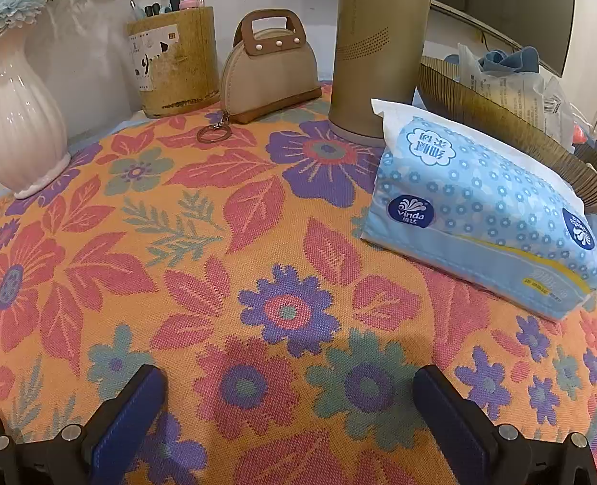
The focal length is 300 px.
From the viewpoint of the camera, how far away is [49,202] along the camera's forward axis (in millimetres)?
186

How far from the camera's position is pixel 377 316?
0.125 meters

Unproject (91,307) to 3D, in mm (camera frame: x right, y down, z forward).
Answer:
(-105, 29, 121)

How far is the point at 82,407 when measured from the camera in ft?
0.285

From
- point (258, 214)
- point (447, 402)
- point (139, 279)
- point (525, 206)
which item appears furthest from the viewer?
point (258, 214)

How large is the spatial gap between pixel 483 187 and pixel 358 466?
0.121 m

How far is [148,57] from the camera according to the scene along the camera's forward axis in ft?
0.766

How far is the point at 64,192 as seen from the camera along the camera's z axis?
19.2 centimetres

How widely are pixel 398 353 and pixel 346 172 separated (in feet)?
0.430

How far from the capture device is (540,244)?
102mm

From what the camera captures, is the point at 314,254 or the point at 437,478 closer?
the point at 437,478

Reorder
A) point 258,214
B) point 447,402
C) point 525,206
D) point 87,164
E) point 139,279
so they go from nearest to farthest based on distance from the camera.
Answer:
1. point 447,402
2. point 525,206
3. point 139,279
4. point 258,214
5. point 87,164

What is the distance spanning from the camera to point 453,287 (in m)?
0.137

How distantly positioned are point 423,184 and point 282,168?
0.111 metres

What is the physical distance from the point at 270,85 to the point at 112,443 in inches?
11.04

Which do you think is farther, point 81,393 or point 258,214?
point 258,214

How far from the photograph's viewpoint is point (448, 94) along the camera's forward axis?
0.191 meters

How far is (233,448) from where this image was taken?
87 millimetres

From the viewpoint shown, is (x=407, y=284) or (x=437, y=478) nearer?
(x=437, y=478)

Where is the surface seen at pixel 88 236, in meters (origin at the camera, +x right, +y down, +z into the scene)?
(-0.133, -0.008, 0.156)

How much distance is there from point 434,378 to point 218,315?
91 millimetres

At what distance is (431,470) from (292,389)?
0.066 m

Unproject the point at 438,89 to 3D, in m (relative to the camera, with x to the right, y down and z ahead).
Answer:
(0.113, -0.128, 0.200)
